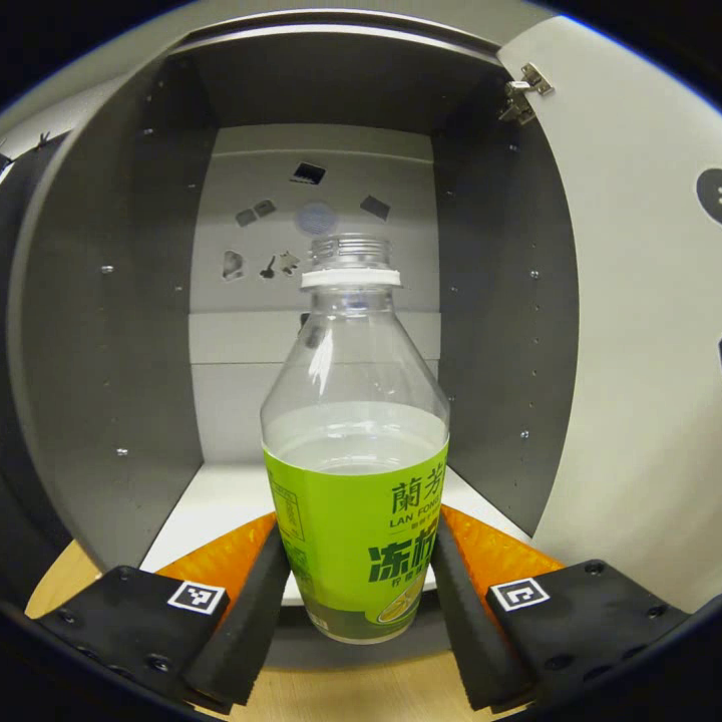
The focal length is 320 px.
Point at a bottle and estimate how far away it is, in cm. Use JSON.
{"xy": [356, 471], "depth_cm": 8.2}
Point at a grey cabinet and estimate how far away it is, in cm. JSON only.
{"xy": [109, 331], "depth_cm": 19.1}
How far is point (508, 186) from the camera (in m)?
0.254
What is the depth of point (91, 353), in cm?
16.7
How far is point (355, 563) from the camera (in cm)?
8.6
